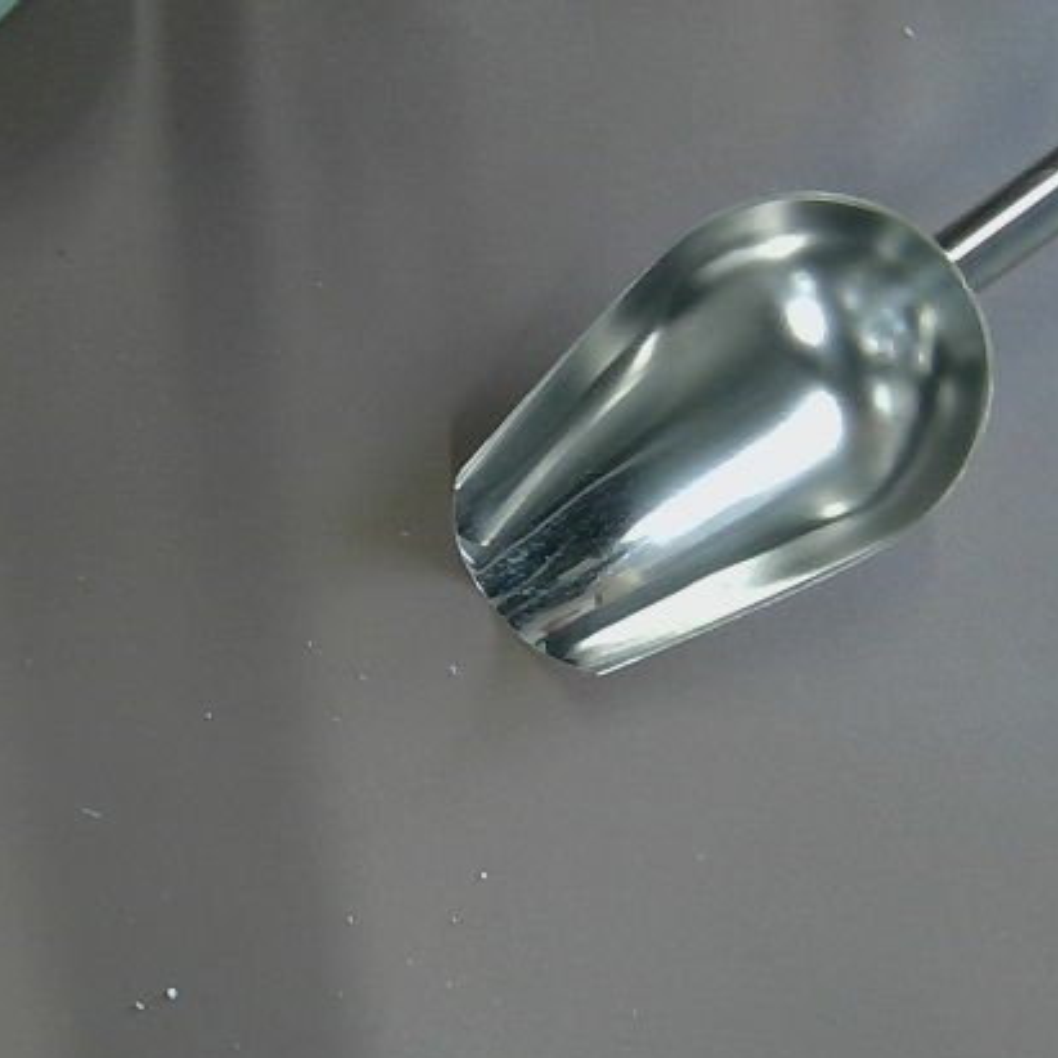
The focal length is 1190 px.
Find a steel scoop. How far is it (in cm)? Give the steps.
Pixel: (727, 423)
Edges: (758, 205), (972, 445)
Apparent size = √((972 - 758)² + (445 - 205)²) = 322 px
Physical size ≈ 8.3 cm
Distance from the camera = focal length · physical size / apparent size = 1190 · 8.3 / 322 = 30.7 cm
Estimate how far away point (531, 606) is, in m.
0.345
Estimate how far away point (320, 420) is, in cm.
35.3
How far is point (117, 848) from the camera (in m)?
0.362
